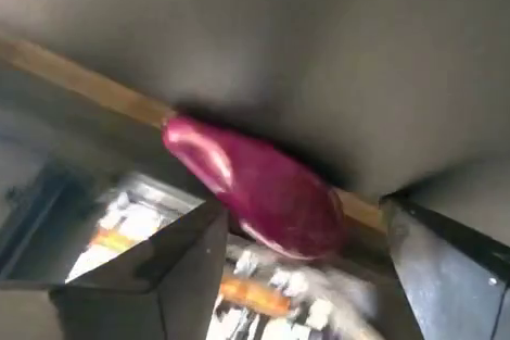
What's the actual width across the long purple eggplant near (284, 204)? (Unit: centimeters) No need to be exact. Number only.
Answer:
2
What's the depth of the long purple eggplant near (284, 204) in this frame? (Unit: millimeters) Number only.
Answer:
97
